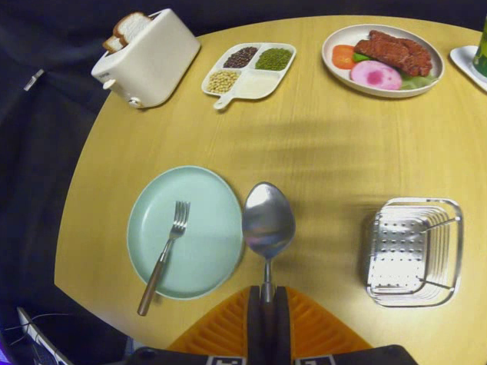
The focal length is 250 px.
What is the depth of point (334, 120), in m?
0.339
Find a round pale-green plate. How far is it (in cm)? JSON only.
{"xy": [203, 251], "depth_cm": 32.9}
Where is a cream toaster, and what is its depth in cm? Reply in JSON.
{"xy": [150, 63], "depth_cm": 38.2}
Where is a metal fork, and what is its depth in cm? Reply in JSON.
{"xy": [160, 266], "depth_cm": 31.8}
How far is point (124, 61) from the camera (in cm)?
33.3
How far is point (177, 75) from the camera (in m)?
0.460
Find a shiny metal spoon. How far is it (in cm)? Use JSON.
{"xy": [269, 222], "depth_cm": 15.9}
